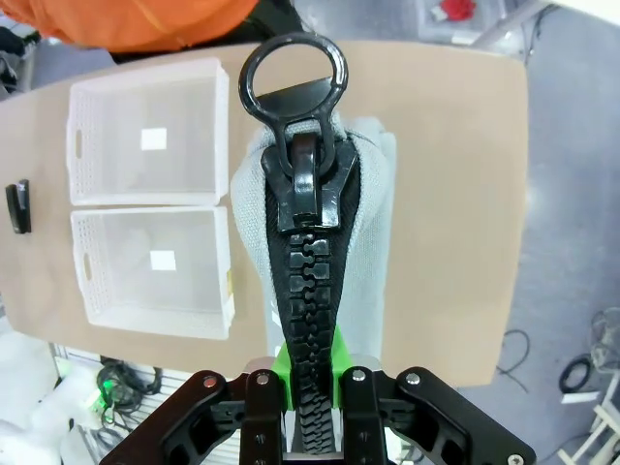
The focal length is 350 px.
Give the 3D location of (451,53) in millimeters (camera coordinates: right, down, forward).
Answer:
(222, -293, 478)

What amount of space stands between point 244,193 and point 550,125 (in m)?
1.63

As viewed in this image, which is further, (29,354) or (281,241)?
(29,354)

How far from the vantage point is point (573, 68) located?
1173mm

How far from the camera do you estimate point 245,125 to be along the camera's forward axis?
532mm

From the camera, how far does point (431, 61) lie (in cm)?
48.4

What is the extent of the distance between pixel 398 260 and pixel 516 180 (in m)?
0.24

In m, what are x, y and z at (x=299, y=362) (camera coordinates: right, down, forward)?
(-0.004, 0.041, 0.111)

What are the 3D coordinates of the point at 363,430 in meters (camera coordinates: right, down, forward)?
(0.013, 0.050, 0.082)

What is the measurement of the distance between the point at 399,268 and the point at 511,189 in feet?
0.76

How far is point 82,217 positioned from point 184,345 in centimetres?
30.8

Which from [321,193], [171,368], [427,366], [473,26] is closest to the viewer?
[321,193]

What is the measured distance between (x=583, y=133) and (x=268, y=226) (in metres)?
1.77

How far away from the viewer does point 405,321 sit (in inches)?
22.74

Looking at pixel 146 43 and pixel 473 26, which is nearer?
pixel 146 43

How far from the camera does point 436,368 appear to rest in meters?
0.59

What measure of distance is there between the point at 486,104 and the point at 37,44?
2.23 metres

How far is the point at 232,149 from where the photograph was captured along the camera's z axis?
542mm

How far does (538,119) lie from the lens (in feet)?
4.09

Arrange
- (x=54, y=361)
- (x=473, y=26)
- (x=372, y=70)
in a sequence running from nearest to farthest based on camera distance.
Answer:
(x=372, y=70)
(x=54, y=361)
(x=473, y=26)

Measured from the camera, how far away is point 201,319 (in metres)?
0.58

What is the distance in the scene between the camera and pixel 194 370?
2.096 feet

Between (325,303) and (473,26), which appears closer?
(325,303)
